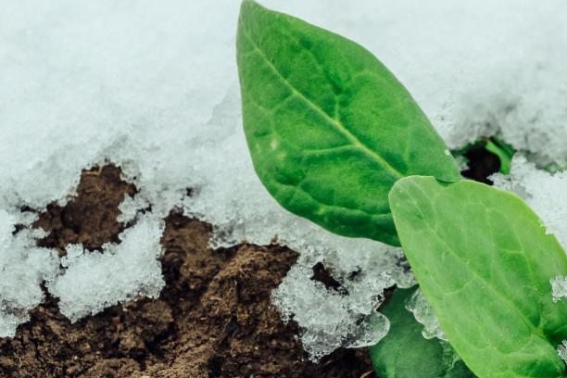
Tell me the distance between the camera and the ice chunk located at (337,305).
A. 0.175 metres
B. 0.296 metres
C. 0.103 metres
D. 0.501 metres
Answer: B
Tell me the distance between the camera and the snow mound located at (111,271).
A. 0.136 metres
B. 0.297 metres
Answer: B
